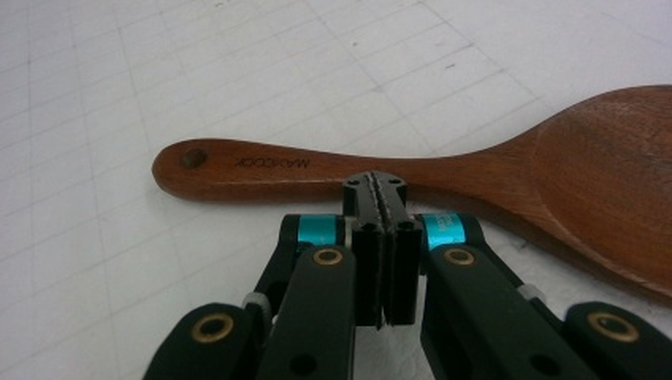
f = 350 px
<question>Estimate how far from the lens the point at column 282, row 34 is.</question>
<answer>Approx. 16.8 cm.</answer>
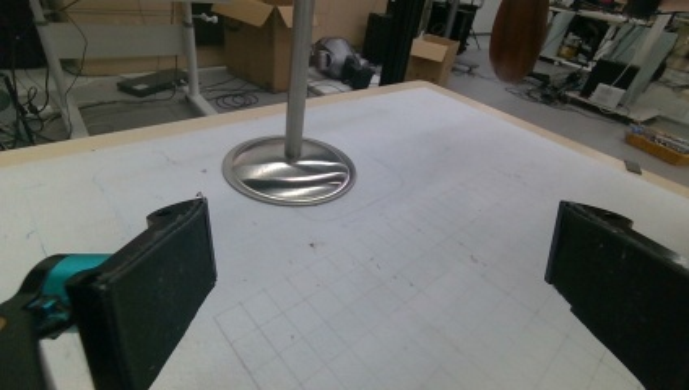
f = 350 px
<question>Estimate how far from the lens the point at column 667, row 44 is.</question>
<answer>Approx. 293.3 cm.</answer>
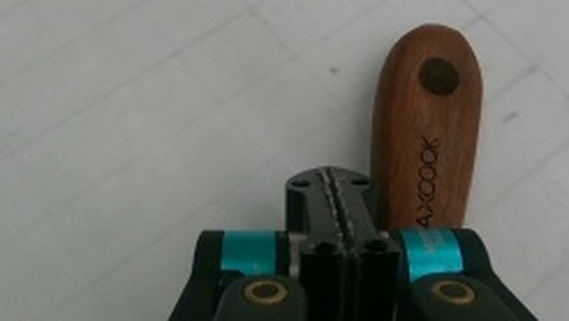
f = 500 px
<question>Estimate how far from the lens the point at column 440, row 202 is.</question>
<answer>Approx. 9.8 cm.</answer>
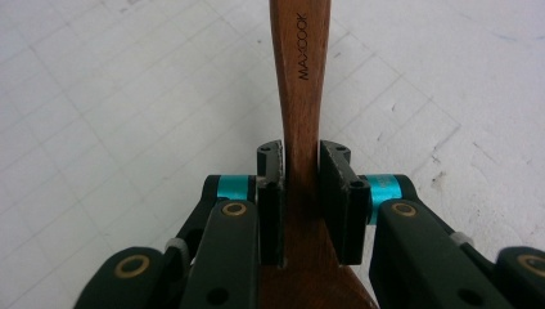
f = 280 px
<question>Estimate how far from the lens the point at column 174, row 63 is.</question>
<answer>Approx. 15.5 cm.</answer>
